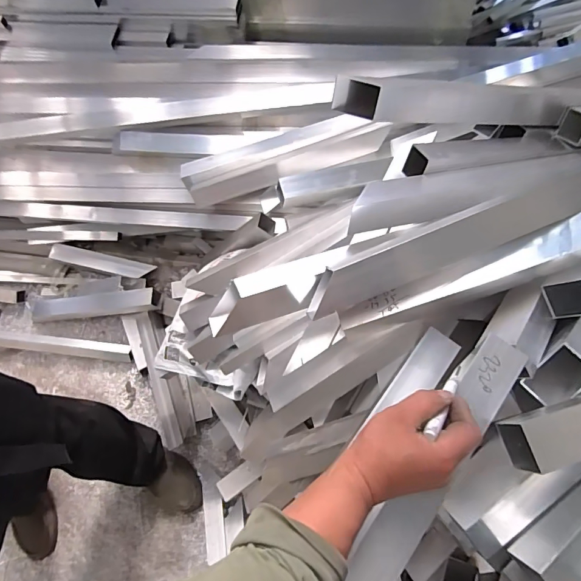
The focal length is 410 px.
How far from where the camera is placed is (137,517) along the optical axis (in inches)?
43.14

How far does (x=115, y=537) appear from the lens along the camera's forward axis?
107.7 centimetres

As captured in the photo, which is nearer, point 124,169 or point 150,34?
point 124,169

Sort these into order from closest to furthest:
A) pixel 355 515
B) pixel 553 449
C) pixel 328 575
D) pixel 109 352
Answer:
1. pixel 328 575
2. pixel 355 515
3. pixel 553 449
4. pixel 109 352

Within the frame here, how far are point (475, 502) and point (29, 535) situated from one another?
1.093 metres

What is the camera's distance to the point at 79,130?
116.4 centimetres

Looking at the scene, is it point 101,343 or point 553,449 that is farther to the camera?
point 101,343

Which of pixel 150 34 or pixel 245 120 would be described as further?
pixel 150 34

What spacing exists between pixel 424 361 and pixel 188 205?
0.782 m

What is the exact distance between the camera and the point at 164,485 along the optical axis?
1054 mm

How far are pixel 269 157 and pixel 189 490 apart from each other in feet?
2.848

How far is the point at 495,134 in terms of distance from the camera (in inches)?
29.03

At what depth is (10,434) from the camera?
20.78 inches

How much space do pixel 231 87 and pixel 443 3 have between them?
2.226 feet

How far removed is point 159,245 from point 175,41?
62.7cm

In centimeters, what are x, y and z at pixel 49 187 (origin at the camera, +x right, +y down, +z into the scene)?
(-67.3, -28.8, 115.8)

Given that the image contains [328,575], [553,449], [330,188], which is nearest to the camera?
[328,575]

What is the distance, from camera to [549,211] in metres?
0.531

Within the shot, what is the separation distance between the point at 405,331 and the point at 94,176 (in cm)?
96.2

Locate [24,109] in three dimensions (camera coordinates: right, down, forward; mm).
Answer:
(-796, -543, 1241)

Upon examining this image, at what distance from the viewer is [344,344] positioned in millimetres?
614

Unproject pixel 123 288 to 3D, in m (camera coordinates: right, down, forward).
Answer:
(-0.490, -0.006, 1.219)

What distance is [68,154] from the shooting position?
1.193m
